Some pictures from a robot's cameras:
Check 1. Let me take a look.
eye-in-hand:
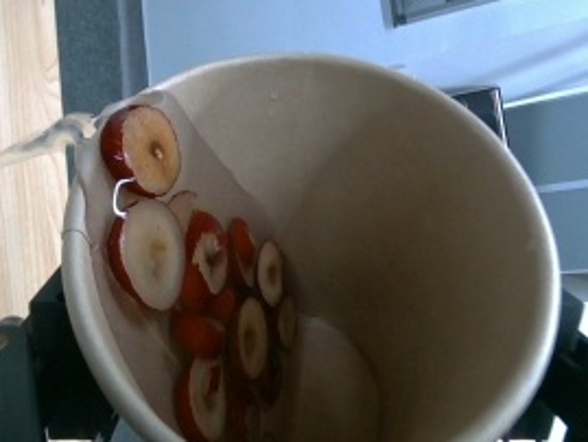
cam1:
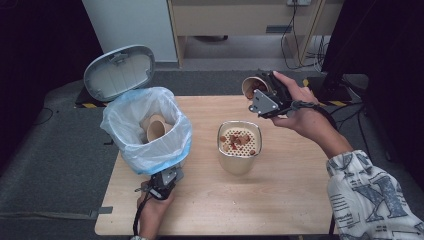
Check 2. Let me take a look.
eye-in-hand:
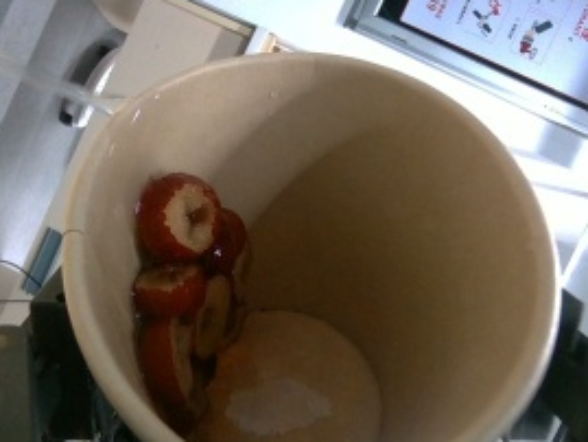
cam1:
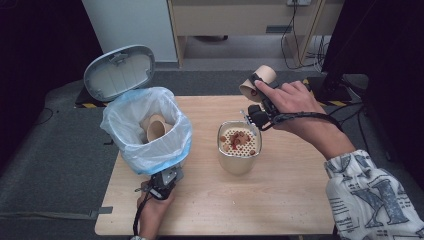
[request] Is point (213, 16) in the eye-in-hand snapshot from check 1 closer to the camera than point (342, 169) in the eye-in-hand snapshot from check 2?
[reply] No
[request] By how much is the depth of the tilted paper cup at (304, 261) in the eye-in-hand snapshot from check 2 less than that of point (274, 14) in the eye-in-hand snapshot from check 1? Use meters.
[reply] 1.34
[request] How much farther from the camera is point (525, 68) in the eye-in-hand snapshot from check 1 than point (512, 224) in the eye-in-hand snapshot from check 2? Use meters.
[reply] 1.48
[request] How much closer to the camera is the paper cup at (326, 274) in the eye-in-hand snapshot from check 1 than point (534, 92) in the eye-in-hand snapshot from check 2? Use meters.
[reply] 1.30
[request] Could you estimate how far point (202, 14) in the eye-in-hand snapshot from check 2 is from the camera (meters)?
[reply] 1.38
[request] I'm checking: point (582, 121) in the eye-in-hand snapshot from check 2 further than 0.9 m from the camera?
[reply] Yes
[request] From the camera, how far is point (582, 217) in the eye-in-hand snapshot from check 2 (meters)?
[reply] 1.73
